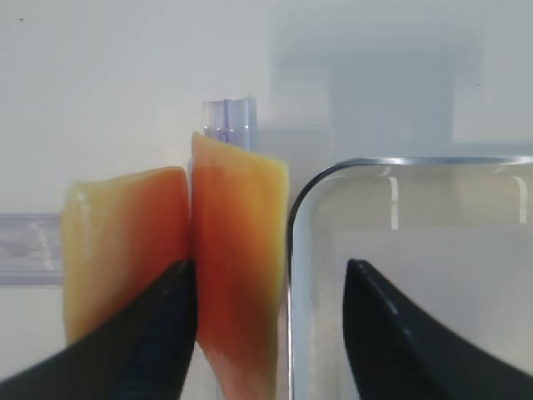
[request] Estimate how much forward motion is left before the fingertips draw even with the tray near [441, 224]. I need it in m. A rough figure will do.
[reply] 0.06
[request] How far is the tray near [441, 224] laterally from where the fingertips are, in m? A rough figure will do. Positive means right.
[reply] 0.08
